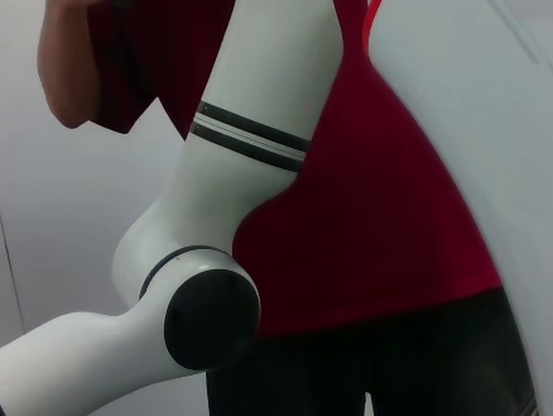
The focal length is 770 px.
<question>Can you estimate how far pixel (379, 262) is from the red shirt at (380, 185)?</question>
<answer>9.5 cm.</answer>
<question>Find the distance between the red shirt at (380, 185) and the camera.</question>
<answer>84.7 cm.</answer>
<question>What's the distance to pixel (465, 235) from the camera position?</question>
<answer>88.3 cm.</answer>
<question>Camera distance of pixel (299, 44)?</question>
<answer>46.3 cm.</answer>
<question>Can you tell how far pixel (386, 258) is from the camera?</question>
<answer>88.6 cm.</answer>
